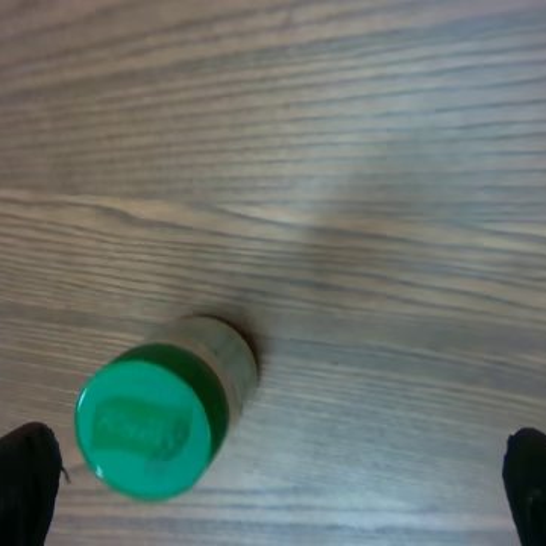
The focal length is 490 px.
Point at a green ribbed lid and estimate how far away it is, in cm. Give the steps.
Position in the image: (153, 414)
Endpoints: (98, 475), (206, 367)
Span in pixels = √((206 − 98)² + (475 − 367)²) = 153 px
Actual span ≈ 6.9 cm
Depth = focal length × actual span ÷ span in pixels = 490 × 6.9 ÷ 153 = 22.1 cm
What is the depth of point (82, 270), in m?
0.303
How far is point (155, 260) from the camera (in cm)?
29.3
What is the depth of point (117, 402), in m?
0.214
